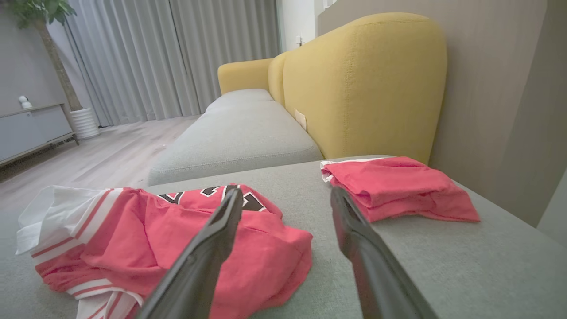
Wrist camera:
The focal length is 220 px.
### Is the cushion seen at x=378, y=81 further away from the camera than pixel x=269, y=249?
yes

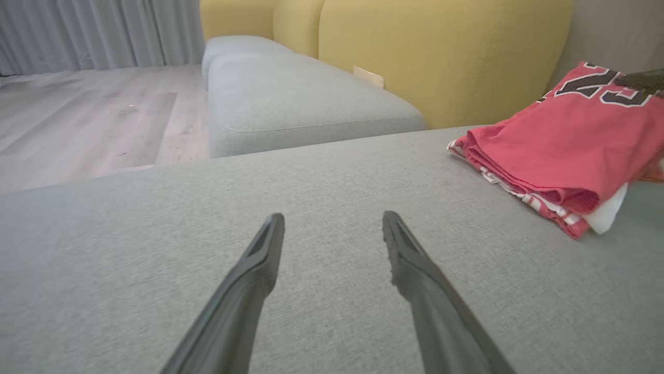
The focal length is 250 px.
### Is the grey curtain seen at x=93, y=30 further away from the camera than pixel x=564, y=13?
yes

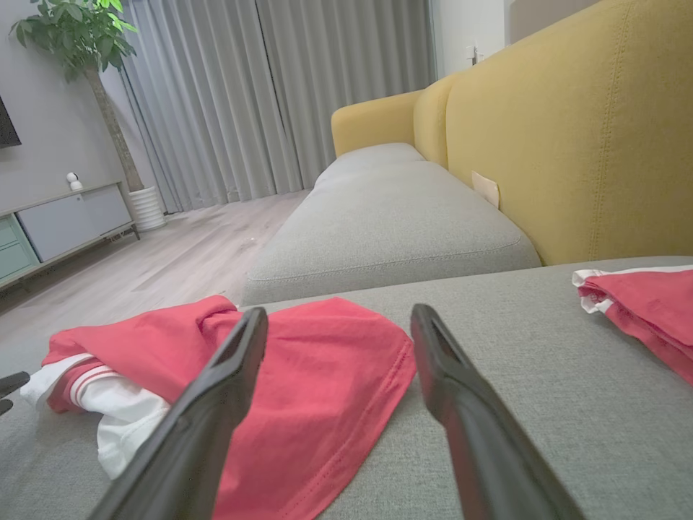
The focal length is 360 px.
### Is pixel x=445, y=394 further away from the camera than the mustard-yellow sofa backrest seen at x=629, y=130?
no

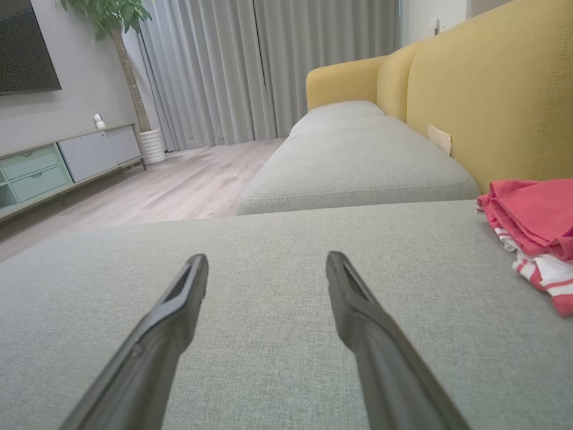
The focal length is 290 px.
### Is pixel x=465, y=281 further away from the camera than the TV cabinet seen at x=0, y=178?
no

